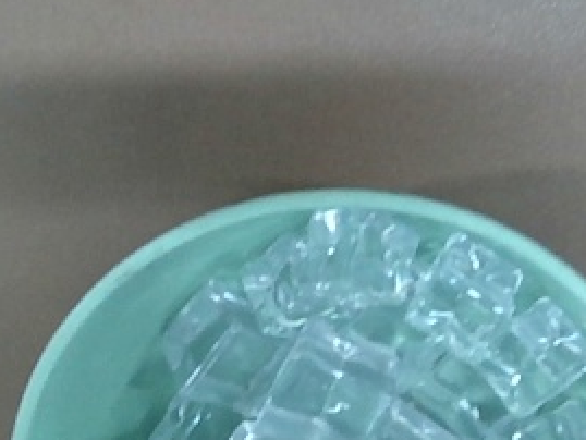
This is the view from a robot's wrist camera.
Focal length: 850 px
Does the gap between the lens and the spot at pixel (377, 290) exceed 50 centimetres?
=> No.
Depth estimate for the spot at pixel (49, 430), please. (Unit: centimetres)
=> Maybe 17.9 centimetres.
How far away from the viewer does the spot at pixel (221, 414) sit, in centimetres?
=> Looks like 19.8 centimetres.
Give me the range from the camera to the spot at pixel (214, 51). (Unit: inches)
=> I'd say 8.1 inches.
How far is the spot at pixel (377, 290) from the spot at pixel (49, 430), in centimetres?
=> approx 7.2 centimetres
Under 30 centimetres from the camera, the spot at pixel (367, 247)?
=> Yes.
